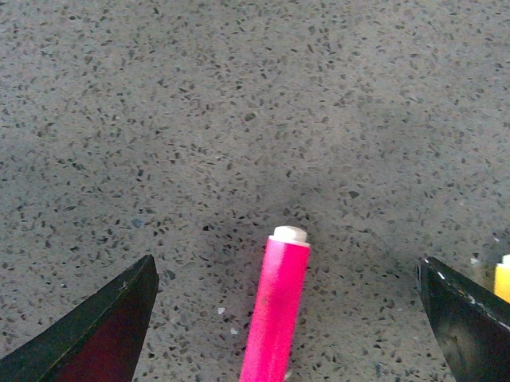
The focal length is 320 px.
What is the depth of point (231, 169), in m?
0.124
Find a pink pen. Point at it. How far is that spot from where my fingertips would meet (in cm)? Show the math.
Where the fingertips would meet: at (280, 266), depth ≈ 10.0 cm
Pink pen: at (288, 248), depth ≈ 11.1 cm
Ahead = object depth - fingertip depth = 11.1 - 10.0 = 1.1 cm
Right of the fingertips ≈ 0.4 cm
Down from the fingertips ≈ -0.4 cm
Distance = √(ahead² + right² + down²) = √(1.1² + 0.4² + (-0.4)²) = 1.2 cm
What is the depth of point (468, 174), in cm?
12.5
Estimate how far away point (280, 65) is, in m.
0.129
